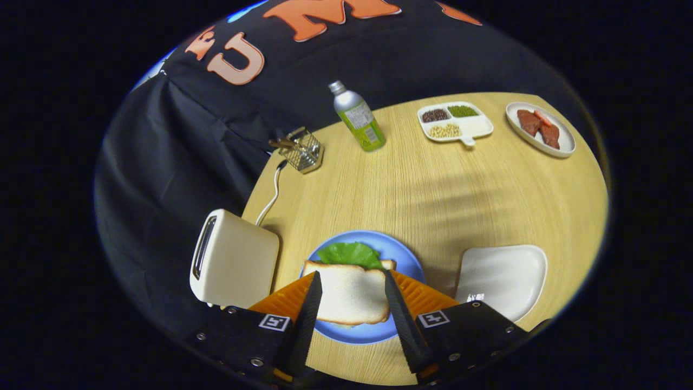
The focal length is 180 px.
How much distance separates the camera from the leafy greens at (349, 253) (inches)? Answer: 10.2
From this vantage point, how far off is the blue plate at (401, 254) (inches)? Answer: 8.8
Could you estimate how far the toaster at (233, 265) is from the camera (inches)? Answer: 9.9
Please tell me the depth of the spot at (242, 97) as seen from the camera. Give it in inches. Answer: 22.5
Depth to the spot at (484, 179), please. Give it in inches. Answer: 9.3
